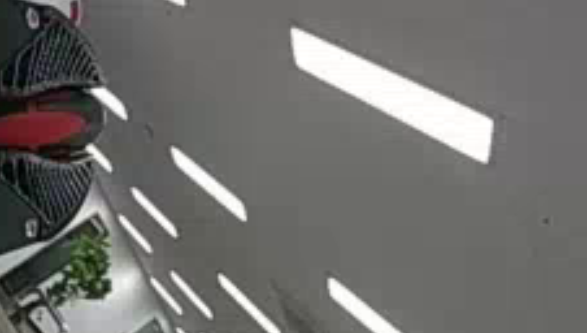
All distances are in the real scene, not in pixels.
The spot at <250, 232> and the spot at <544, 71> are 4.1 meters apart.
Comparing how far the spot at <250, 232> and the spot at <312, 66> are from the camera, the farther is the spot at <250, 232>.
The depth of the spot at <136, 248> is 10.4 meters.
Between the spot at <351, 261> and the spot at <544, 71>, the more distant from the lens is the spot at <351, 261>.
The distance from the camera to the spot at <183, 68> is 4.7 meters.
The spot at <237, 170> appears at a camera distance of 5.1 meters.
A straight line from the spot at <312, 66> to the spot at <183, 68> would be 1.9 meters long.
